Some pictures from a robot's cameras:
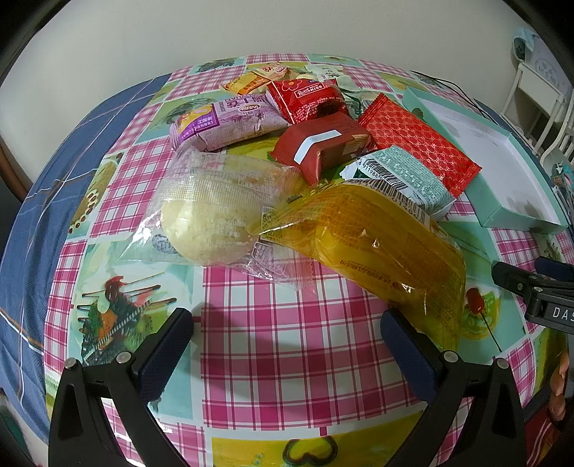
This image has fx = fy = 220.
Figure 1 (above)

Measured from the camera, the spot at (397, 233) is 8.0 centimetres away.
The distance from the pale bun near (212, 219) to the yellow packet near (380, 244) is 7.2 centimetres.
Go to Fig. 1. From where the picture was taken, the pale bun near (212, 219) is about 9.4 centimetres away.
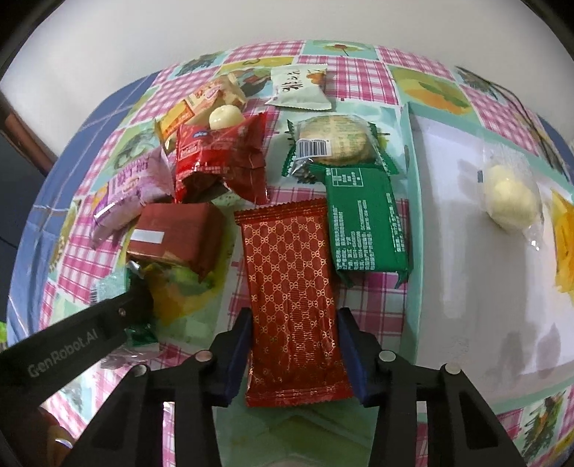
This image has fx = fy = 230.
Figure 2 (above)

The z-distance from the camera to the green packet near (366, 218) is 12.0 centimetres.
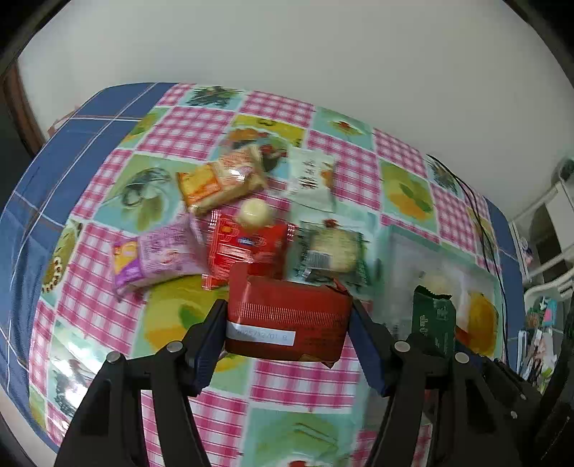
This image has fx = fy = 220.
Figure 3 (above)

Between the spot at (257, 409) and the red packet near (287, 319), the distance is 13.4 centimetres.
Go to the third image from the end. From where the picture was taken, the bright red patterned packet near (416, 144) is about 15.1 centimetres away.
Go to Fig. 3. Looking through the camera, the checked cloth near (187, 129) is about 28.0 centimetres away.
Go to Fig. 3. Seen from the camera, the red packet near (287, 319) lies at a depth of 10.3 centimetres.
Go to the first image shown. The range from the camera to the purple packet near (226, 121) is 15.4 centimetres.
